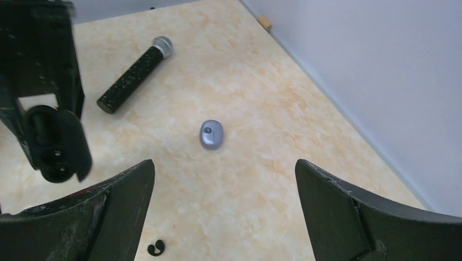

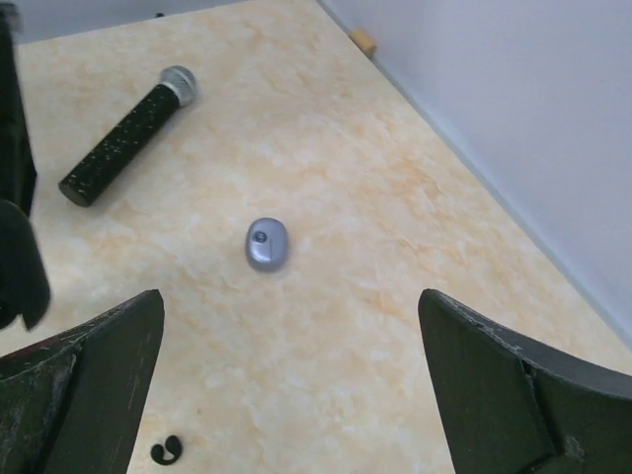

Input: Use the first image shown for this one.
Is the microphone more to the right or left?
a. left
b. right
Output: a
